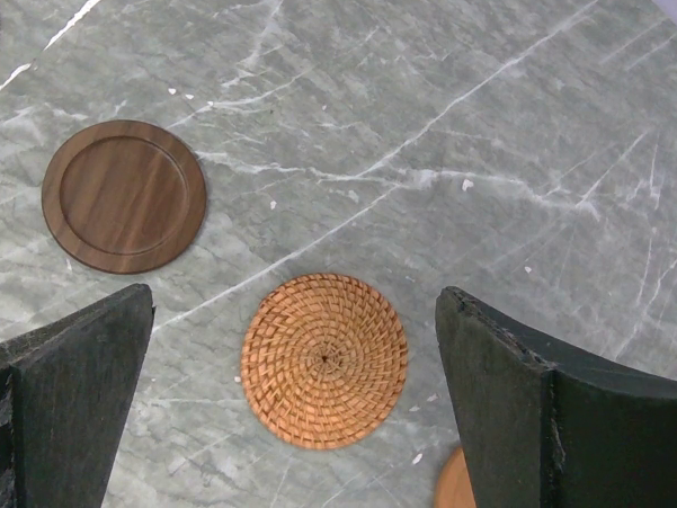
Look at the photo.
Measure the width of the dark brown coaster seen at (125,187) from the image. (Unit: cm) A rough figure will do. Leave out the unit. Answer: 9
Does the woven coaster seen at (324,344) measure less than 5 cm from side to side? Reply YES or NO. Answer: NO
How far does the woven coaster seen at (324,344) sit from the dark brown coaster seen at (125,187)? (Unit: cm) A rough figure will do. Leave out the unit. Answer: 15
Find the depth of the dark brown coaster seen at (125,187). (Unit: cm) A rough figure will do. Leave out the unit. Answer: 28
